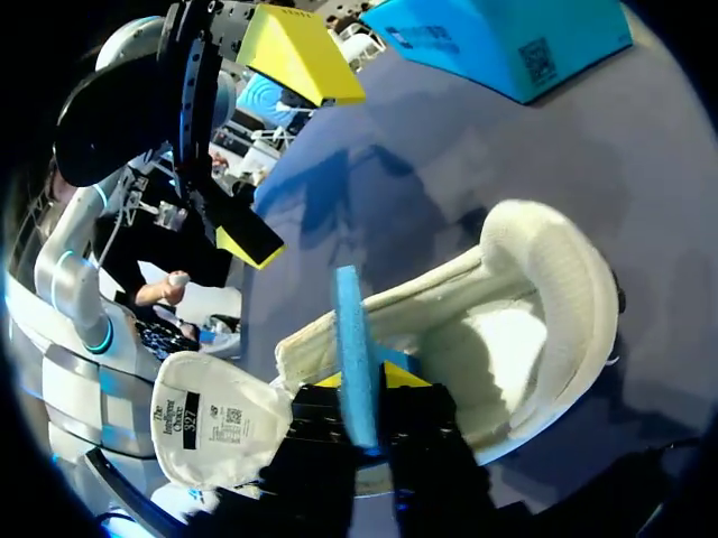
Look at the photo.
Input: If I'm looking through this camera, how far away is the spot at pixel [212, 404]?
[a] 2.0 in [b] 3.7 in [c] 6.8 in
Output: b
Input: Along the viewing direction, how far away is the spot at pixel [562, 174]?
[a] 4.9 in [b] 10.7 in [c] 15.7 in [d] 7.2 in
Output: a
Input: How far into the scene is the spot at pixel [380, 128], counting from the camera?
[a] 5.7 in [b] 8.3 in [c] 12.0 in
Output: c
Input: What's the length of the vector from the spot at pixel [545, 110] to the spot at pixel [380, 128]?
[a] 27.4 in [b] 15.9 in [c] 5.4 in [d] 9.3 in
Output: d
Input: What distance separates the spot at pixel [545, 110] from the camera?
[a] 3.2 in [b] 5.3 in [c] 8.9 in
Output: b
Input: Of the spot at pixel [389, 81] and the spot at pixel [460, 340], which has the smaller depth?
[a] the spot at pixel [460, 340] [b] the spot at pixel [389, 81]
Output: a
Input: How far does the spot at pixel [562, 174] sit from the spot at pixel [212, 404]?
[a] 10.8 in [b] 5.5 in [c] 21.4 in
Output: a
